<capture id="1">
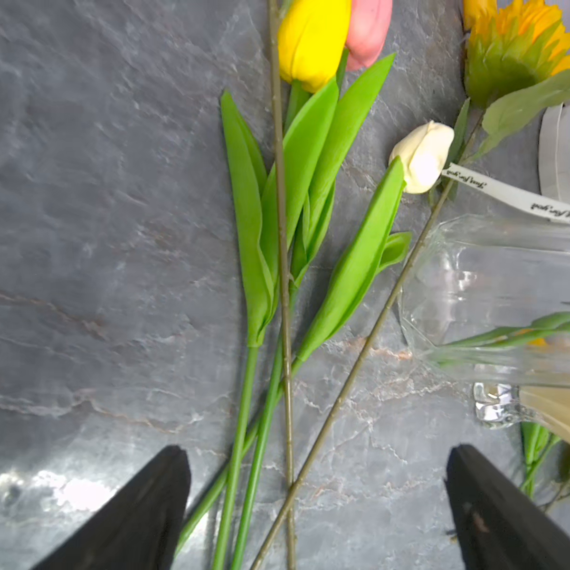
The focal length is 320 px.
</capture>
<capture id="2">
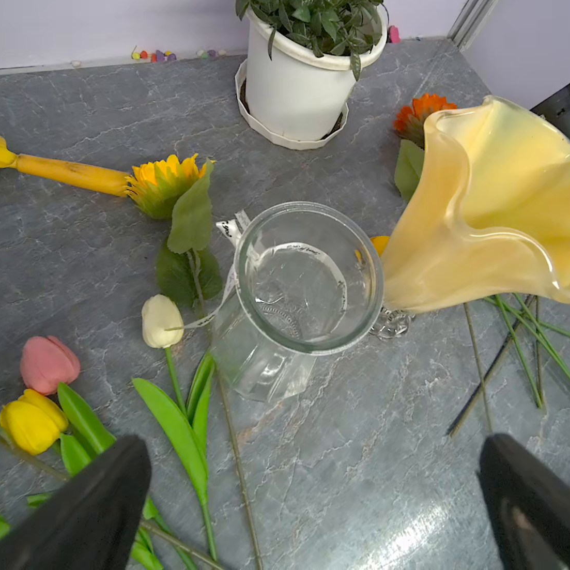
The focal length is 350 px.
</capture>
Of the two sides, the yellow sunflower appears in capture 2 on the left.
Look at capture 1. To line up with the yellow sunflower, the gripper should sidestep right.
